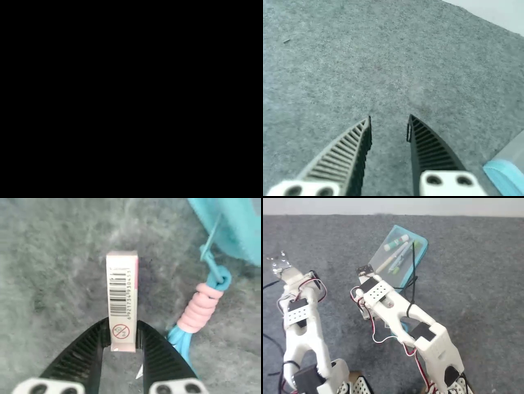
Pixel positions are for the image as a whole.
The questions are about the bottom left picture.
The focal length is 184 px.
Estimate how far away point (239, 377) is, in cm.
16.7
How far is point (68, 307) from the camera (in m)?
0.14
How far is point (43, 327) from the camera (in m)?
0.15
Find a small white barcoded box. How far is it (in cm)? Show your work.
Location: (121, 283)
Edges: (107, 301), (137, 301)
Size in the image = 137 - 107 = 30 px
Physical size ~ 1.8 cm
Depth = focal length * physical size / size in the image = 184 * 1.8 / 30 = 11.0 cm
